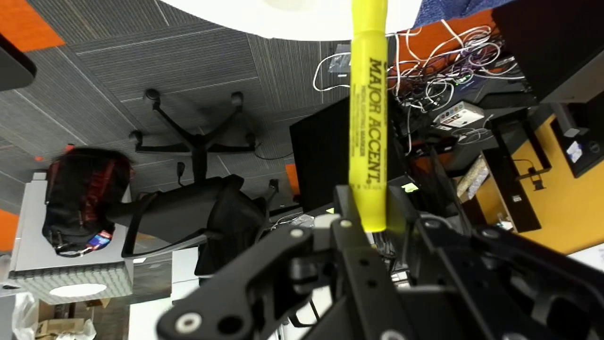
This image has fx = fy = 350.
<question>Between the marker near (369, 108) and the point at (409, 106), which is nearer the lens?</question>
<answer>The marker near (369, 108).</answer>
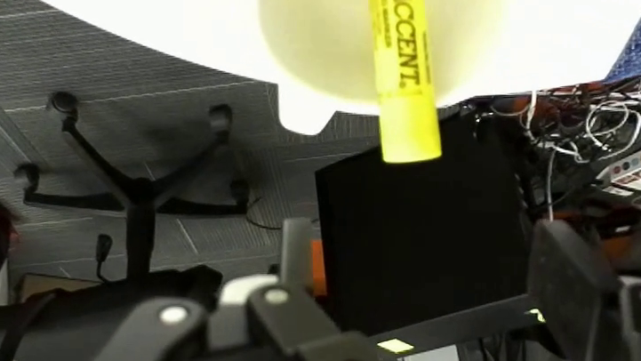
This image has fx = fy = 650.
<question>Between the point at (252, 148) and the yellow highlighter near (400, 13), which is nearer the lens?</question>
<answer>The yellow highlighter near (400, 13).</answer>
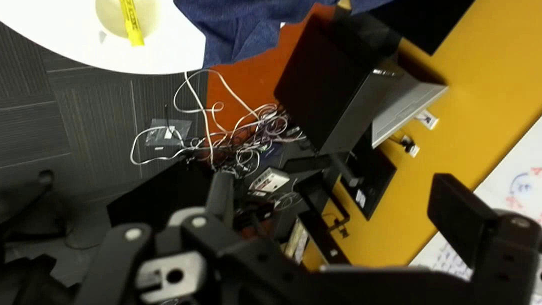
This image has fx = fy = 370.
<question>Between the point at (245, 215) and the yellow highlighter near (129, 10), which is nearer the lens?</question>
<answer>The yellow highlighter near (129, 10).</answer>
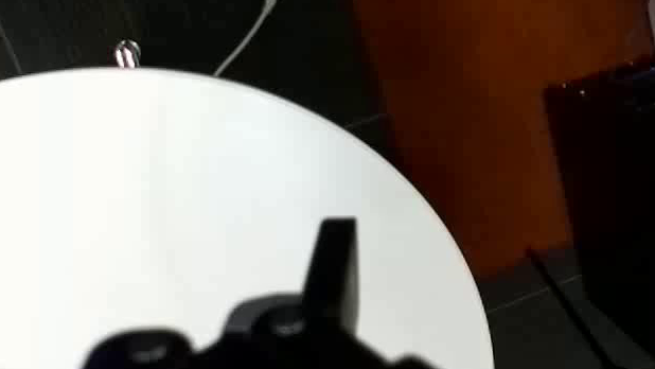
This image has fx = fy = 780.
<question>Between the point at (218, 91) and the point at (506, 108), which is nearer the lens?</question>
<answer>The point at (218, 91).</answer>
